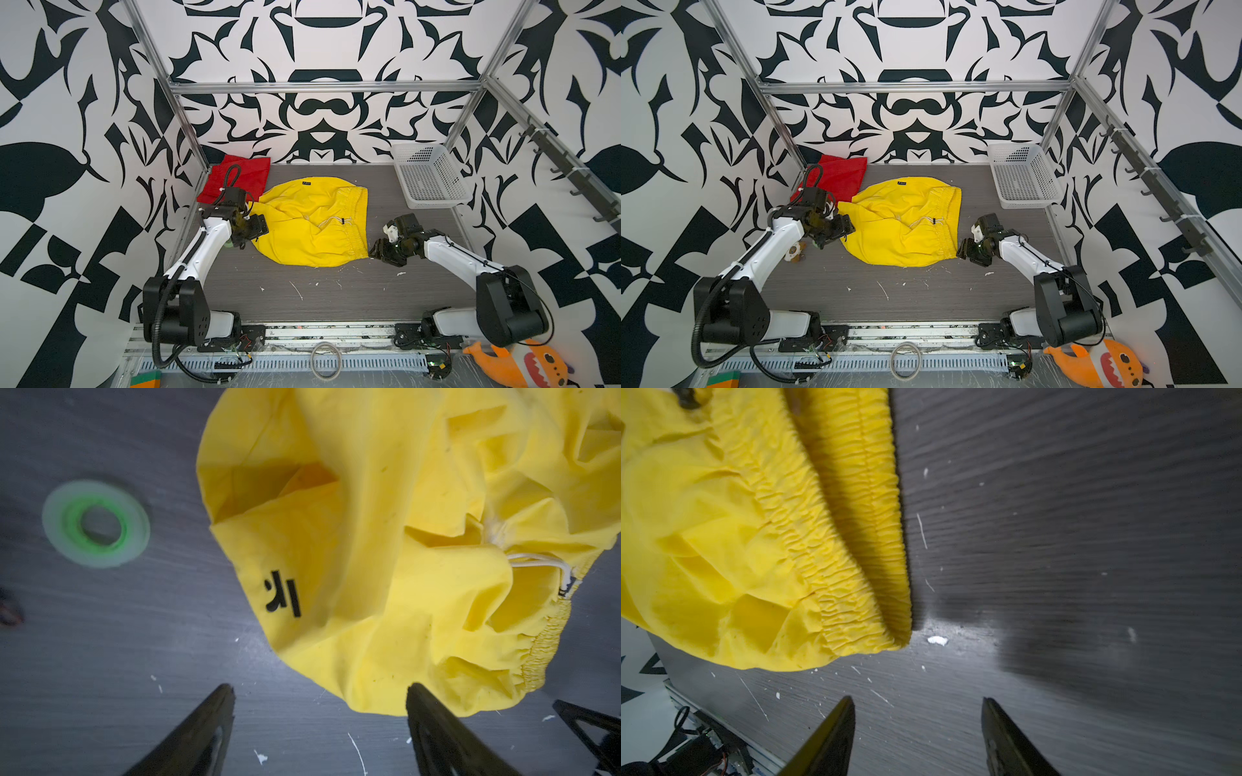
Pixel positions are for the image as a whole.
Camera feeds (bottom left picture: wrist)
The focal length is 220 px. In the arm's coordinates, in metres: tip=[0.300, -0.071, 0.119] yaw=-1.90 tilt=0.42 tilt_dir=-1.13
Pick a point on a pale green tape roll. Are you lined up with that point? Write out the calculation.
Pale green tape roll: pixel (95, 524)
Where the gripper would land: (276, 613)
Error right in the picture ~ -0.118 m
Error up in the picture ~ 0.072 m
Picture right, in the arm's axes = (cos(yaw), sin(yaw)) = (cos(-1.90), sin(-1.90)) = (-0.323, -0.946)
Picture up, in the arm's axes = (-sin(yaw), cos(yaw)) = (0.946, -0.323)
Move = error right * picture right + error up * picture up = -0.118 * (-0.323, -0.946) + 0.072 * (0.946, -0.323) = (0.106, 0.088) m
New position = tip + move = (0.300, -0.071) + (0.106, 0.088) = (0.406, 0.017) m
Distance to move = sqrt(0.106**2 + 0.088**2) = 0.138 m
Lined up (within 0.02 m)? 0.138 >= 0.02, so no
